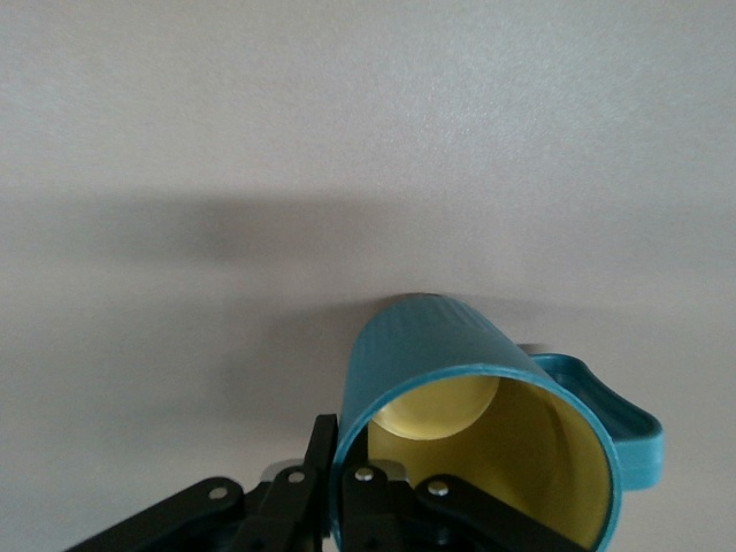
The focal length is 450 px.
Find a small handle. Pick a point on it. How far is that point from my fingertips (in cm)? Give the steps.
Where the fingertips would meet: pixel (341, 439), depth ~ 16.4 cm
Small handle: pixel (635, 430), depth ~ 16.0 cm
Ahead = object depth - fingertip depth = 16.0 - 16.4 = -0.4 cm
Right of the fingertips ~ 10.7 cm
Down from the fingertips ~ -0.4 cm
Straight-line distance = sqrt(ahead**2 + right**2 + down**2) = sqrt((-0.4)**2 + 10.7**2 + (-0.4)**2) = 10.7 cm
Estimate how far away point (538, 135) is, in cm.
19.4
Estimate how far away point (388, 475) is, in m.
0.121
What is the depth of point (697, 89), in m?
0.188
